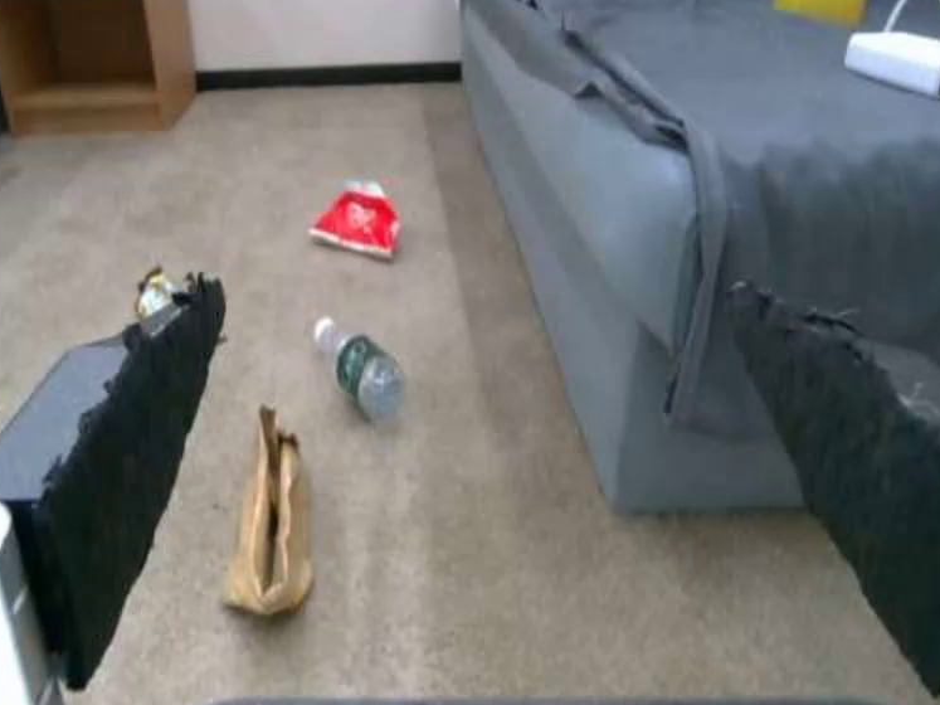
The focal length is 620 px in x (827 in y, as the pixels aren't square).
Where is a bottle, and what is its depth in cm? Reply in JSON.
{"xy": [368, 373], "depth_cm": 71.9}
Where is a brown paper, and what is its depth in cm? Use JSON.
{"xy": [271, 574], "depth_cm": 54.8}
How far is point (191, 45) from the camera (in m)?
1.79
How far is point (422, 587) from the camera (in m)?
0.58
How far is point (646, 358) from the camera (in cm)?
56.1
